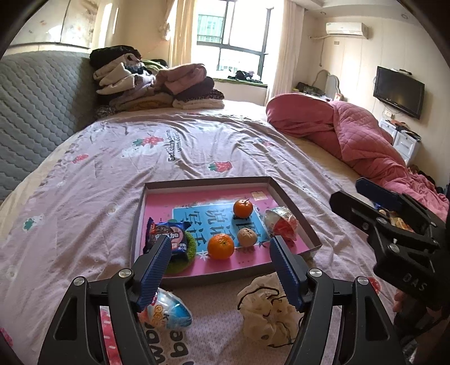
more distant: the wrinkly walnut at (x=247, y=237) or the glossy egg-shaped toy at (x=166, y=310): wrinkly walnut
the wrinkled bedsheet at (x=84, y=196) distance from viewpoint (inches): 13
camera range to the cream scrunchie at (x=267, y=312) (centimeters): 17
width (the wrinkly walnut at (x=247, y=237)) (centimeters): 3
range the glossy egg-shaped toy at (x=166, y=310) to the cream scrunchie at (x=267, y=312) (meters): 0.12
